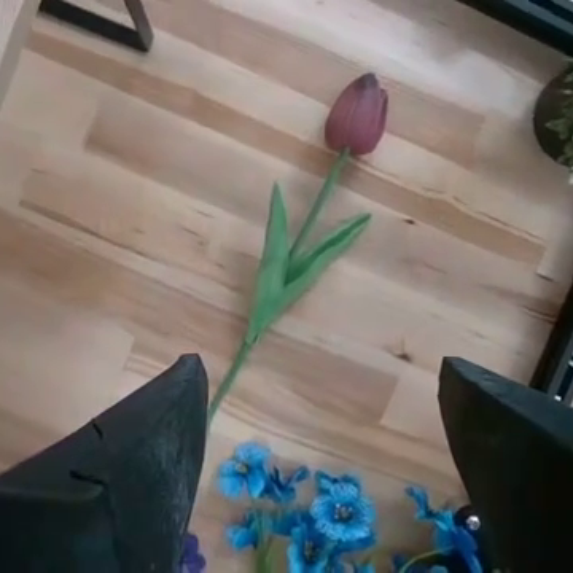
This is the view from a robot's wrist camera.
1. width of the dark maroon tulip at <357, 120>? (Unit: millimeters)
~34 mm
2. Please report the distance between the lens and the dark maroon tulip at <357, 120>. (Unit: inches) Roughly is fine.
~12 in
